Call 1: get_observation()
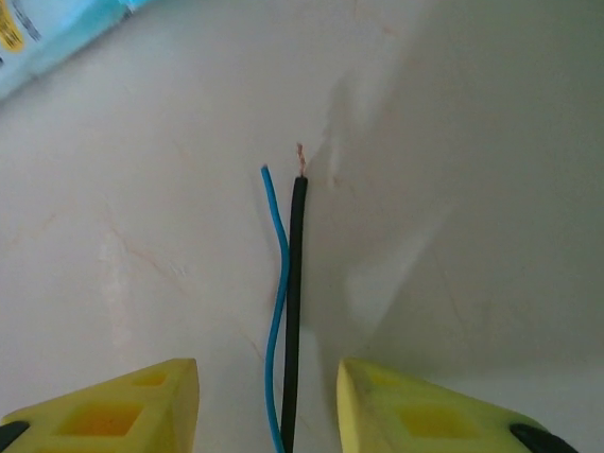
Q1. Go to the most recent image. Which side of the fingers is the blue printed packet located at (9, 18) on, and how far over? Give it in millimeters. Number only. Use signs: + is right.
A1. -69

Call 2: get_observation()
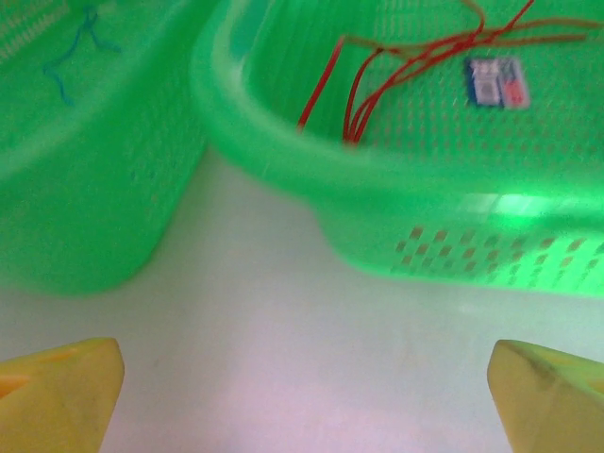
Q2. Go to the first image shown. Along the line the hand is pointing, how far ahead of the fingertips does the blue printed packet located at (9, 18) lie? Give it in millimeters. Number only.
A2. 53

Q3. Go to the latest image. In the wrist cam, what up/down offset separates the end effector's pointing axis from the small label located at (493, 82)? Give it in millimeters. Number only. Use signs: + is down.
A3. -49

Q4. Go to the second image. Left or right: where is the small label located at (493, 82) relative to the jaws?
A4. right

